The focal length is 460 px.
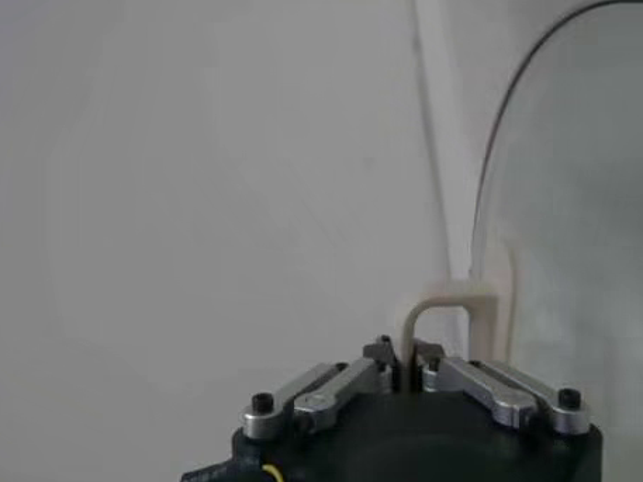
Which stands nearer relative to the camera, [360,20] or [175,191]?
[360,20]

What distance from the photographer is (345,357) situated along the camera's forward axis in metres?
0.52

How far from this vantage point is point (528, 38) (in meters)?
0.25

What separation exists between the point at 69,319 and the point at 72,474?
0.604 ft

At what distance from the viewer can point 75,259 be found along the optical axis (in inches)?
19.28

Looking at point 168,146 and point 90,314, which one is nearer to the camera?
point 168,146

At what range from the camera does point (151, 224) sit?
482mm

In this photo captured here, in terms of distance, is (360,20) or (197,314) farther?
(197,314)

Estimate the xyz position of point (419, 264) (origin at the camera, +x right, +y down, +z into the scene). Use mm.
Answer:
(108, 26, 494)

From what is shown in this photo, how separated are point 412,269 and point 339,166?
0.14 metres

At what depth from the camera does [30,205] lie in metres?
0.48

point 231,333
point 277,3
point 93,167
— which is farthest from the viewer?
point 231,333

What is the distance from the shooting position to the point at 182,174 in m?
0.47

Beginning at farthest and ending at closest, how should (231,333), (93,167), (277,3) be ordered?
1. (231,333)
2. (93,167)
3. (277,3)

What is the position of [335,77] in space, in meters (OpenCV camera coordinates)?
(0.015, -0.159, 0.451)

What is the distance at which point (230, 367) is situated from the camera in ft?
1.70

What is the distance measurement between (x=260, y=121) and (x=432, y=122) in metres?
0.17

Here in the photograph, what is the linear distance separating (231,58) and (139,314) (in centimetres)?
27.4

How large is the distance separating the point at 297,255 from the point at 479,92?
25.3cm

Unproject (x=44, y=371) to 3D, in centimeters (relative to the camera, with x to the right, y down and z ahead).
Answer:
(-28.7, 13.7, 51.8)

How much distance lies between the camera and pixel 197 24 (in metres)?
0.44

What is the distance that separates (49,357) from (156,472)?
0.570 feet

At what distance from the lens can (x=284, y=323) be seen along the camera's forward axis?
507 millimetres
